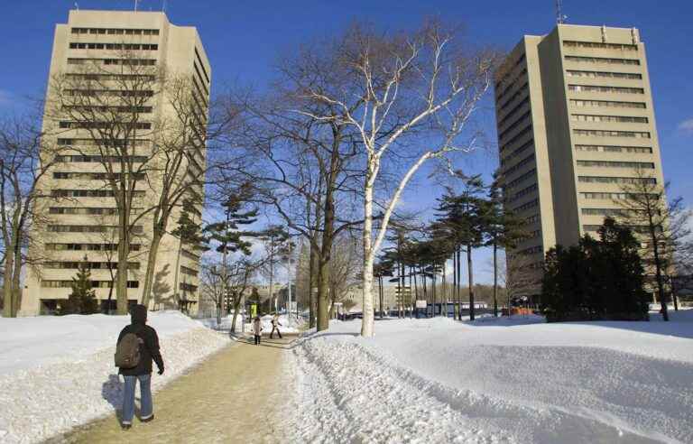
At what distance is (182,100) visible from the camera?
2144cm

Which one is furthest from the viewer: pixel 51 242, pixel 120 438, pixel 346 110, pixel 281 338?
pixel 51 242

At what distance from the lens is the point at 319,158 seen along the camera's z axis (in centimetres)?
1962

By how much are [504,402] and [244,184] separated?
13066 mm

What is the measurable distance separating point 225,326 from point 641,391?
1749 inches

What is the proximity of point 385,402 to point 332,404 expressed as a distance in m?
1.23

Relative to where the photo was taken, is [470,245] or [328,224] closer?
[328,224]

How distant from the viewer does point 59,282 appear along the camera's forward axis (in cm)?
7162

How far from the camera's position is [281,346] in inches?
867

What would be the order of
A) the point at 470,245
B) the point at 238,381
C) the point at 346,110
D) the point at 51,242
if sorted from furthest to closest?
the point at 51,242 → the point at 470,245 → the point at 346,110 → the point at 238,381

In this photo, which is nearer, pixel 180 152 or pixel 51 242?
pixel 180 152

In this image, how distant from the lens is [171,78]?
75.7ft

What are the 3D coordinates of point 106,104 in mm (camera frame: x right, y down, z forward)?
(-11228, -5519, 21938)

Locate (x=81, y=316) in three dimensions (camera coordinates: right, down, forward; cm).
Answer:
(-1134, 404, 2005)

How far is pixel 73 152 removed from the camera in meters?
64.6

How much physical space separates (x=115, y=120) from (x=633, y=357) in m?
22.6

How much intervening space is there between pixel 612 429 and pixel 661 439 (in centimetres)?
38

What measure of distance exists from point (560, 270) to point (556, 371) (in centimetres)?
2051

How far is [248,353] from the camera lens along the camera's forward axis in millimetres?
17844

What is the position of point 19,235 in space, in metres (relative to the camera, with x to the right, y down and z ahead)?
(-17.38, 0.70, 24.88)

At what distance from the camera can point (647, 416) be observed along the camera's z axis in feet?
13.0

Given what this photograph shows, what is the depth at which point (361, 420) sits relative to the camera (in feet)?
19.8
